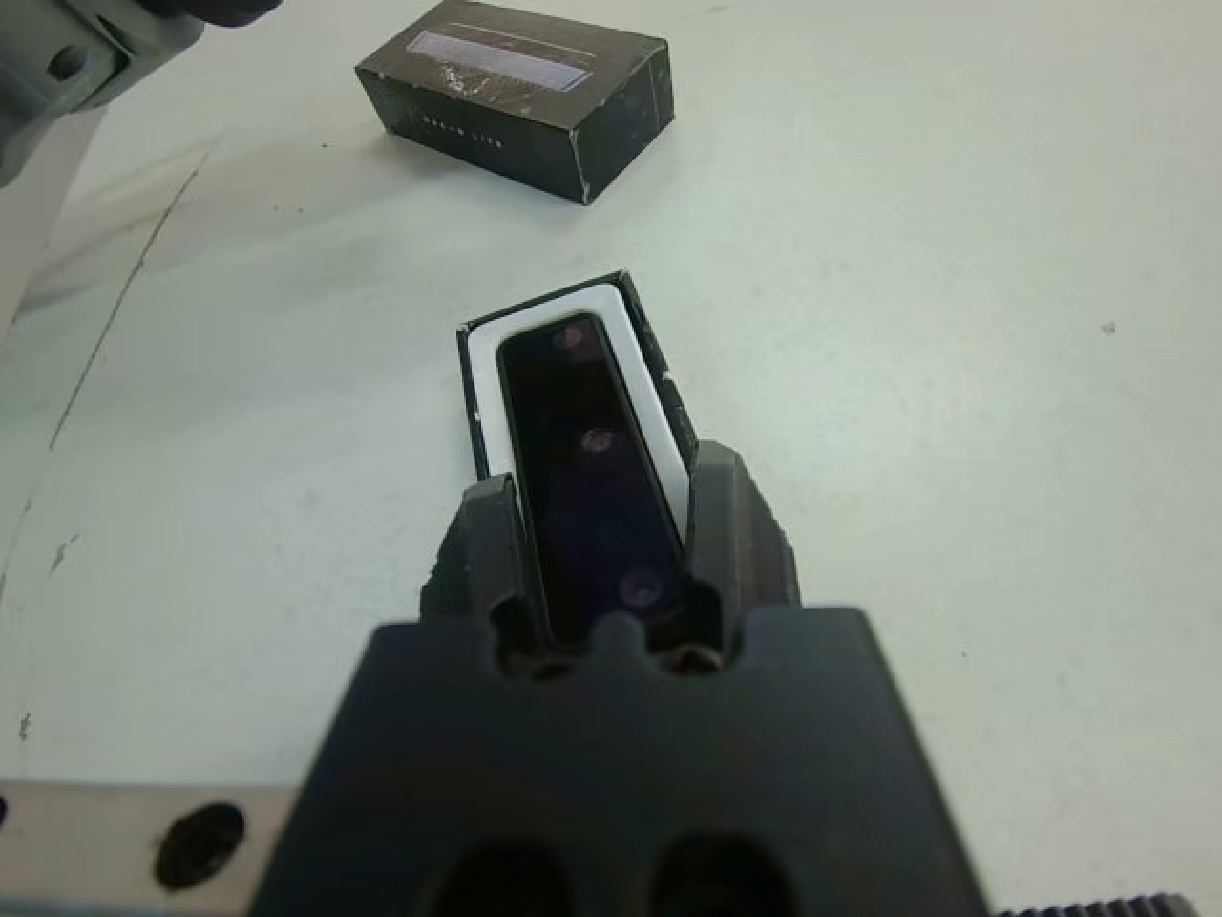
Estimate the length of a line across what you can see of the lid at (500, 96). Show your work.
True size ≈ 11.5 cm
Edge pixels: (356, 68), (663, 128)
Size in the image = √((663 - 356)² + (128 - 68)²) = 313 px
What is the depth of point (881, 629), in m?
0.115
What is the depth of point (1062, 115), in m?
0.176
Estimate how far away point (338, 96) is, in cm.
24.6
